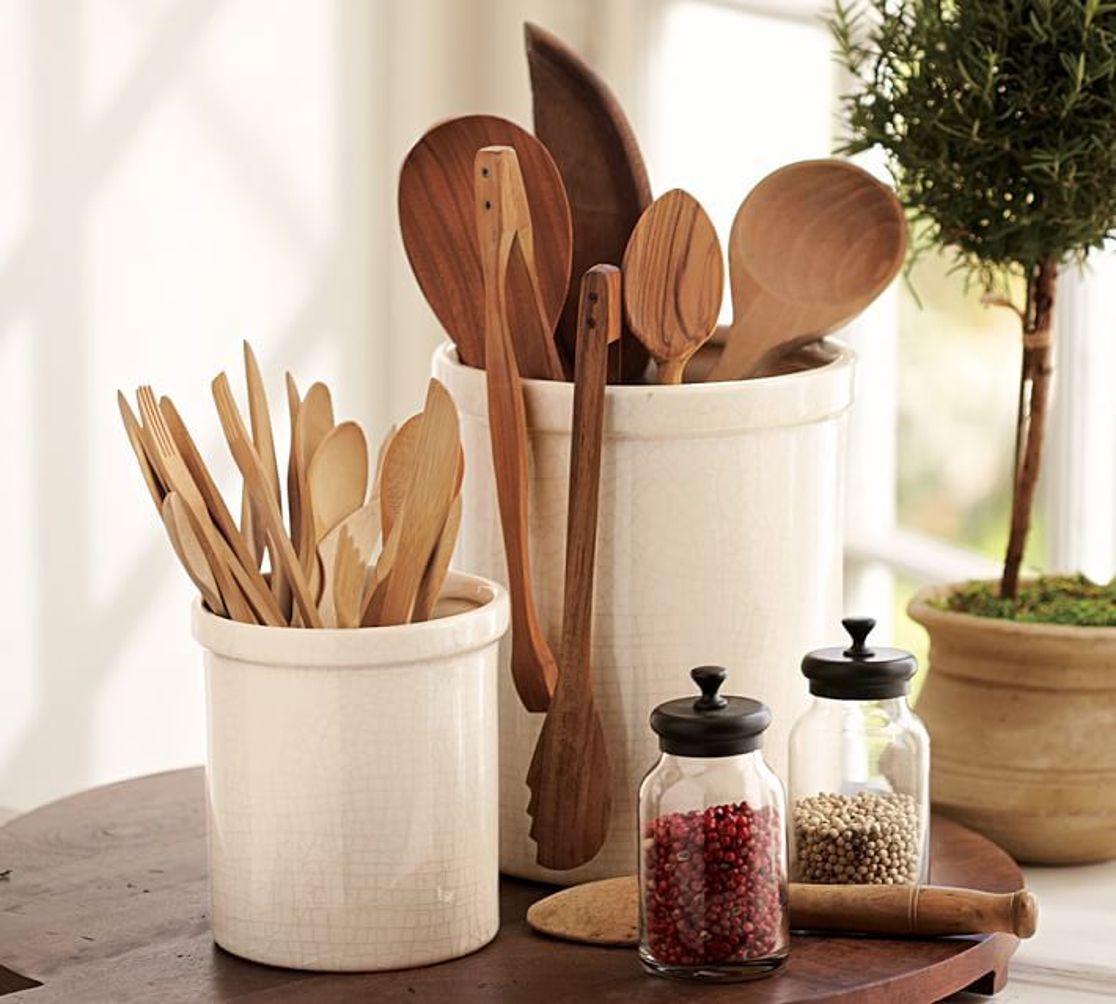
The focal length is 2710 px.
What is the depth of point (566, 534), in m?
1.394
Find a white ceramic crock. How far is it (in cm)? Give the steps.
Pixel: (670, 561)
Endpoints: (528, 877), (835, 344)
Apparent size = sqrt((835 - 528)^2 + (877 - 344)^2) = 615 px
Physical size: about 32.0 cm
Depth = focal length * physical size / apparent size = 2710 * 32.0 / 615 = 141.0 cm
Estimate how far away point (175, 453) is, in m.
1.312
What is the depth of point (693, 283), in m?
1.377
